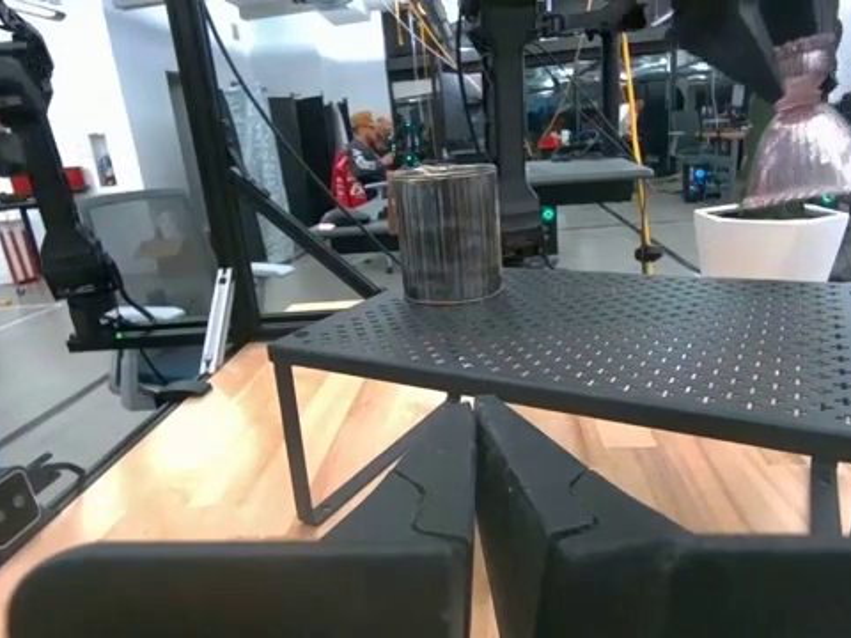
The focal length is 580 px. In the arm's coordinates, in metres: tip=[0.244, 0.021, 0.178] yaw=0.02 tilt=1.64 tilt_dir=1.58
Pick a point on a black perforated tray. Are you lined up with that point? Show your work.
Black perforated tray: pixel (733, 360)
Going straight down, the gripper lands: below the picture
Offset right in the picture ≈ 0.134 m
Offset up in the picture ≈ 0.156 m
Picture right, in the arm's axes = (cos(yaw), sin(yaw)) = (cos(0.02), sin(0.02)) = (1.000, 0.020)
Picture up, in the arm's axes = (-sin(yaw), cos(yaw)) = (-0.020, 1.000)
Move = offset right * picture right + offset up * picture up = 0.134 * (1.000, 0.020) + 0.156 * (-0.020, 1.000) = (0.131, 0.159) m
New position = tip + move = (0.244, 0.021) + (0.131, 0.159) = (0.375, 0.180) m
Length of the move = sqrt(0.131^2 + 0.159^2) = 0.206 m
Lined up (within 0.02 m)? 0.206 >= 0.02, so no
